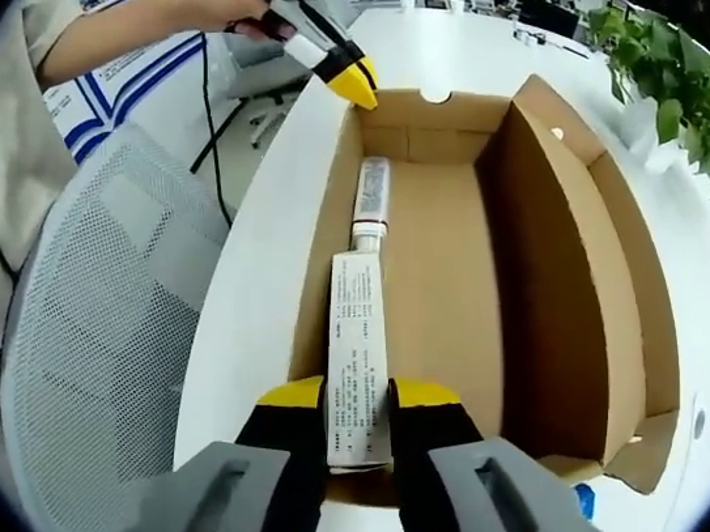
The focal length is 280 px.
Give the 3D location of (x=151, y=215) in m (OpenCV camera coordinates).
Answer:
(-0.190, -0.046, 0.202)

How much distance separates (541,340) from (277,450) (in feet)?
0.558

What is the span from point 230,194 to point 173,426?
1456 millimetres

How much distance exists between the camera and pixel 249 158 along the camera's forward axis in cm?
156.5

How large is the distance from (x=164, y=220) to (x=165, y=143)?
1.578m

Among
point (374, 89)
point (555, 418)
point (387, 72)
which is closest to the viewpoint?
point (555, 418)

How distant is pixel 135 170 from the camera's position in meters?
0.181

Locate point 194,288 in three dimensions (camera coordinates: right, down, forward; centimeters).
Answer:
(-16.4, 2.4, 24.7)

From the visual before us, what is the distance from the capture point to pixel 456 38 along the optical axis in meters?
0.540

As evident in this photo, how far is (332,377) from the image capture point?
115 millimetres

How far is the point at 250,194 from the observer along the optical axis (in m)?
0.292

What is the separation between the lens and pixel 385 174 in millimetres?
238

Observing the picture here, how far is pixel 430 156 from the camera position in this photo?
0.266m

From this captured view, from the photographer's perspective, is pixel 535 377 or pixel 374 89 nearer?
pixel 535 377

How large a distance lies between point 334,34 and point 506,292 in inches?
10.74

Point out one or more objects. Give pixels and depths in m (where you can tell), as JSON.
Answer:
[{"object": "tube", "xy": [370, 191], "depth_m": 0.228}, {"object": "plant", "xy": [671, 67]}, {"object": "carton", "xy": [357, 328], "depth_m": 0.128}, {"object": "box", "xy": [553, 249], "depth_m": 0.148}, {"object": "grey mesh chair", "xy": [96, 328]}]

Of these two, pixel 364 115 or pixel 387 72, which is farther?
pixel 387 72

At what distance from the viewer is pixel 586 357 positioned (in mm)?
103
